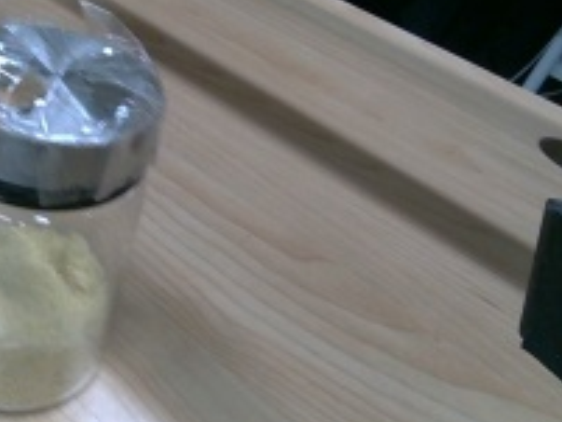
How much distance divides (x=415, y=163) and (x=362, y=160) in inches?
1.49

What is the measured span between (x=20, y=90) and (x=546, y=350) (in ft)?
0.35

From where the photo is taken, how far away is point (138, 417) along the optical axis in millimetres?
198

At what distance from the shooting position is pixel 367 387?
0.24 m

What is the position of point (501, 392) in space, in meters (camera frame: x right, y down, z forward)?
(0.086, 0.072, 0.265)

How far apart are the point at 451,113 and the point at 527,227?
0.12 meters

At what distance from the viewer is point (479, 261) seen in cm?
32.9

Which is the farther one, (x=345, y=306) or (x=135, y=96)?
(x=345, y=306)

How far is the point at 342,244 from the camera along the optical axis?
0.30 meters

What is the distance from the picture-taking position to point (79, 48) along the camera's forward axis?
0.14 metres

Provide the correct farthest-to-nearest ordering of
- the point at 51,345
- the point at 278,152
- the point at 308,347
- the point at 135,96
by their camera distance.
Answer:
1. the point at 278,152
2. the point at 308,347
3. the point at 51,345
4. the point at 135,96

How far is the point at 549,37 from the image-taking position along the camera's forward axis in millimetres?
1971

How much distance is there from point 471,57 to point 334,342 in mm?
2023

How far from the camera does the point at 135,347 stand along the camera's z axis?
21.7 cm

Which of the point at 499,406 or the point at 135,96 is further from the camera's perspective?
the point at 499,406

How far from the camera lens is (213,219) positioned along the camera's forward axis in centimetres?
28.5

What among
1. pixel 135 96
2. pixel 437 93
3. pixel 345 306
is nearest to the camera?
pixel 135 96

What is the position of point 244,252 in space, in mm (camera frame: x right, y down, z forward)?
(-17, 19, 274)

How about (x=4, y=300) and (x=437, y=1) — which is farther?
(x=437, y=1)

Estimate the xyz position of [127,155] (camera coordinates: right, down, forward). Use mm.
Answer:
(-34, -12, 133)

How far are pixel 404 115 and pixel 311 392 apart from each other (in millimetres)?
246

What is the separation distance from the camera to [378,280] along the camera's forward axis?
0.956 feet

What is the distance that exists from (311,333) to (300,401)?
1.28 inches
